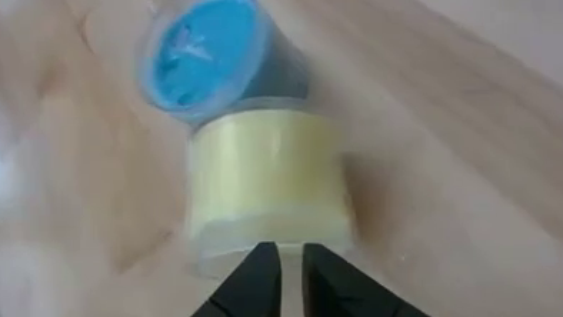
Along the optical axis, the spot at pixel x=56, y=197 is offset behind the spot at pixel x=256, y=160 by 105 mm.
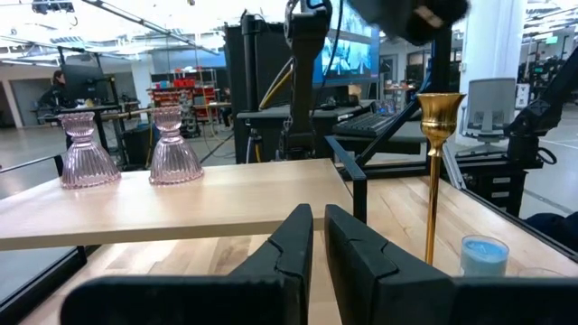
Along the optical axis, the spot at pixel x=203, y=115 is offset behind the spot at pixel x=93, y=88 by 776 mm.
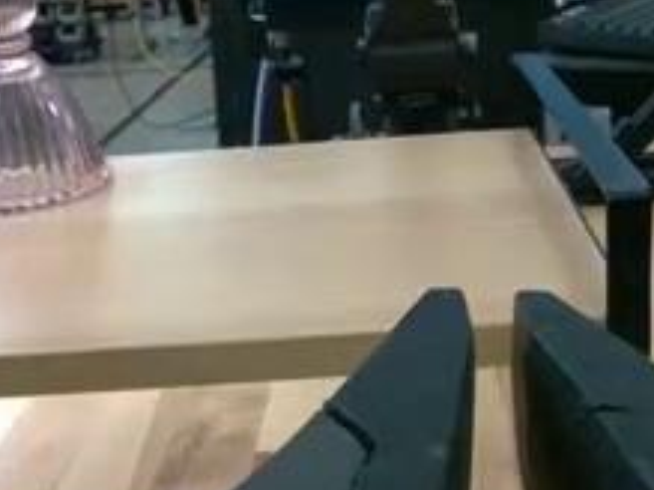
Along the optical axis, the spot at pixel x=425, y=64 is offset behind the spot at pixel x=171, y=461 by 187 mm.
